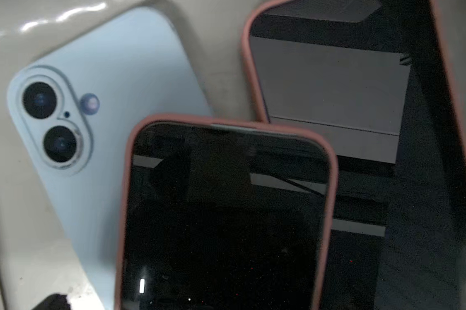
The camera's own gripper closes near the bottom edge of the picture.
<question>Is the pointing axis of your fingers within 3 cm of the pink-cased phone at (179,118)? (yes/no)</question>
<answer>No</answer>
<question>I need the approach-axis distance from the fingertips to the pink-cased phone at (179,118). (in cm) Just the number.</question>
<answer>2.9</answer>
